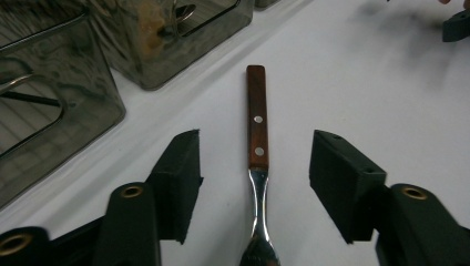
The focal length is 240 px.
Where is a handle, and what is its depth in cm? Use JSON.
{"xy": [258, 154], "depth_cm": 15.4}
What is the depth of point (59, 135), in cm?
13.6
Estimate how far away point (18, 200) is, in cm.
13.5
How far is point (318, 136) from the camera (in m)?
0.093
